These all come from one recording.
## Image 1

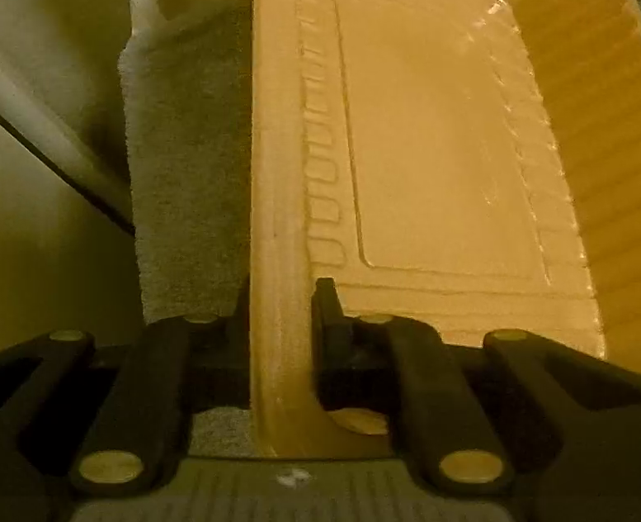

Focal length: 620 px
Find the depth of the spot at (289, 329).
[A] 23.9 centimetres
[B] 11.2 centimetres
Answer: [B]
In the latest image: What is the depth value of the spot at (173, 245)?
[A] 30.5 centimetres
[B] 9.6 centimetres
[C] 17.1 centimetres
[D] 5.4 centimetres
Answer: [A]
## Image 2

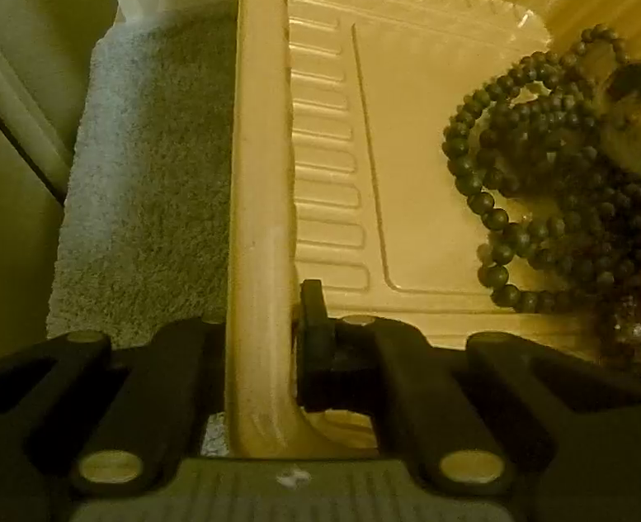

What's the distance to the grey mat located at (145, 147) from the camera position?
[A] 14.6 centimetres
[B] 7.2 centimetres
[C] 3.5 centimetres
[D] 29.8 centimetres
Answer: [D]
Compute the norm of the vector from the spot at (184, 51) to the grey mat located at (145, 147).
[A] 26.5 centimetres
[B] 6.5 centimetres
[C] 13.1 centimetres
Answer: [B]
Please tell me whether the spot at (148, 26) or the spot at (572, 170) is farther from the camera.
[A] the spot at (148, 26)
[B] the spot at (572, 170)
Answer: [A]
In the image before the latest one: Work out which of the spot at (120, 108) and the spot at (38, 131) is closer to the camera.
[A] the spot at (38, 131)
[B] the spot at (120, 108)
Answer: [A]
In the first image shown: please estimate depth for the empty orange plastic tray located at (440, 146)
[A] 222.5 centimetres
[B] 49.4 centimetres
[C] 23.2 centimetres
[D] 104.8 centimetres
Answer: [C]
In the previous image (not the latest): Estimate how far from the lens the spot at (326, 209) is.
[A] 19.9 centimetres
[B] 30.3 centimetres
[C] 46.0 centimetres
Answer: [A]
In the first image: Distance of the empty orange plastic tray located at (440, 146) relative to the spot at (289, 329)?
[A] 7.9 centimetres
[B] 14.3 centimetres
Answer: [B]
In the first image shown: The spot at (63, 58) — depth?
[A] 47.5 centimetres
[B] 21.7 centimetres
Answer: [A]
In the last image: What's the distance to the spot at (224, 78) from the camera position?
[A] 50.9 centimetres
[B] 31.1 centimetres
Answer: [B]
